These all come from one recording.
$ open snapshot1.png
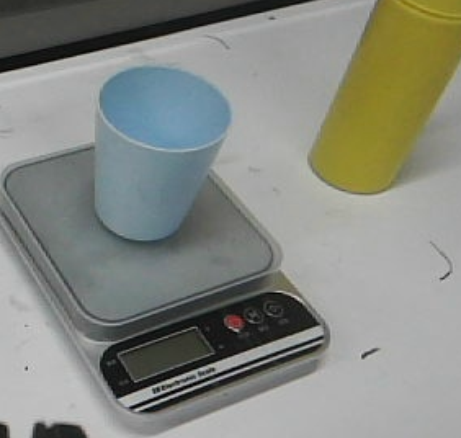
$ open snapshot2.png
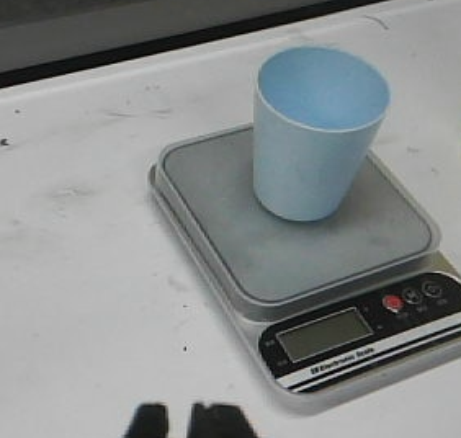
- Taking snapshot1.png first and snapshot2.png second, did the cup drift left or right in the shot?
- right
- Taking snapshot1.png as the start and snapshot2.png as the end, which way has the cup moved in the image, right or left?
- right
